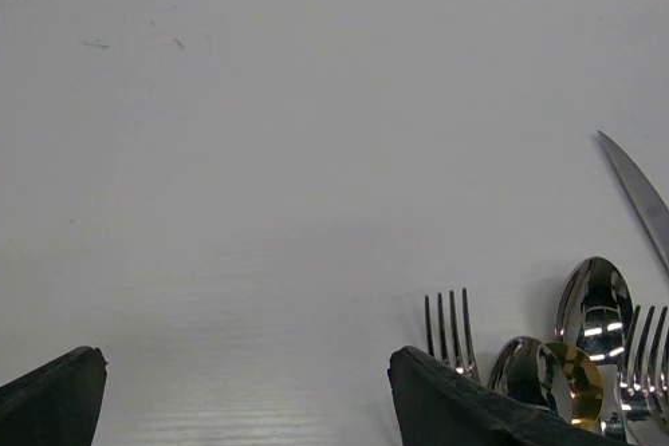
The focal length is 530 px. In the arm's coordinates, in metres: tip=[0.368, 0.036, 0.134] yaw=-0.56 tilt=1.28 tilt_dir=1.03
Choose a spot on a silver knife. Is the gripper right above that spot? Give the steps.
Silver knife: pixel (666, 235)
Spot straight below the gripper: (267, 423)
Gap right in the picture ≈ 0.220 m
Gap up in the picture ≈ 0.099 m
Picture right, in the arm's axes = (cos(yaw), sin(yaw)) = (cos(-0.56), sin(-0.56)) = (0.847, -0.531)
Picture up, in the arm's axes = (-sin(yaw), cos(yaw)) = (0.531, 0.847)
Move = gap right × picture right + gap up × picture up = 0.220 × (0.847, -0.531) + 0.099 × (0.531, 0.847) = (0.239, -0.033) m
New position = tip + move = (0.368, 0.036) + (0.239, -0.033) = (0.607, 0.003) m
Distance to move = √(0.239² + (-0.033)²) = 0.241 m
Lined up (within 0.02 m)? 0.241 ≥ 0.02, so no
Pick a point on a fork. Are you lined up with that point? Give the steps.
Fork: pixel (642, 386)
Spot straight below the gripper: (267, 423)
Gap right in the picture ≈ 0.185 m
Gap up in the picture ≈ 0.016 m
Picture right, in the arm's axes = (cos(yaw), sin(yaw)) = (cos(-0.56), sin(-0.56)) = (0.847, -0.531)
Picture up, in the arm's axes = (-sin(yaw), cos(yaw)) = (0.531, 0.847)
Move = gap right × picture right + gap up × picture up = 0.185 × (0.847, -0.531) + 0.016 × (0.531, 0.847) = (0.165, -0.085) m
New position = tip + move = (0.368, 0.036) + (0.165, -0.085) = (0.533, -0.049) m
Distance to move = √(0.165² + (-0.085)²) = 0.186 m
Lined up (within 0.02 m)? 0.186 ≥ 0.02, so no
